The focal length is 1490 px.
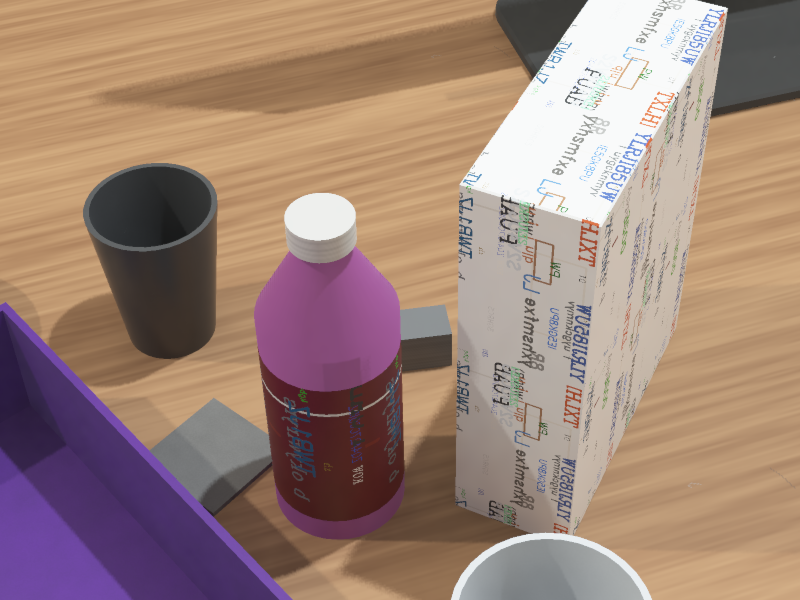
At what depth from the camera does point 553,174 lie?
597 mm

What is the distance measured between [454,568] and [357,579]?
4.7cm

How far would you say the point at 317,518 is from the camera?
72.0 cm

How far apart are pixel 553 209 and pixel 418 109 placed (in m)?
0.403

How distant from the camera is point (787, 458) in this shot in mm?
761

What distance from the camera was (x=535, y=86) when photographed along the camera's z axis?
2.095 ft

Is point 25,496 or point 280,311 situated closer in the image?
point 280,311

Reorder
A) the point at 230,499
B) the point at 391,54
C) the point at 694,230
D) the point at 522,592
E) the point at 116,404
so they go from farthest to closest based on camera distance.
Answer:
the point at 391,54 > the point at 694,230 > the point at 116,404 > the point at 230,499 > the point at 522,592

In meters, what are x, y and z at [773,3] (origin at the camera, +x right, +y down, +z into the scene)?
(0.260, -0.206, 1.033)

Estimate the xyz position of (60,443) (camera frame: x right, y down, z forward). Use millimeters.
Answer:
(-177, 75, 773)

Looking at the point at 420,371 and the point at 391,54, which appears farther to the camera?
the point at 391,54

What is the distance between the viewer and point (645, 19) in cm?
67.2

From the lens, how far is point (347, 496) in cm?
70.7

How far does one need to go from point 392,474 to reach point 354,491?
2.3cm

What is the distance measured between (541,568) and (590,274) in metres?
0.123

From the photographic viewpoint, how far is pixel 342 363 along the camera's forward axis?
64.2 cm

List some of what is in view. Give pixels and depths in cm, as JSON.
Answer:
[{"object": "tile", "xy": [215, 455], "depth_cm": 76.5}, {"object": "bottle", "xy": [331, 376], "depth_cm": 64.6}]

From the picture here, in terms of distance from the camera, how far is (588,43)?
660mm
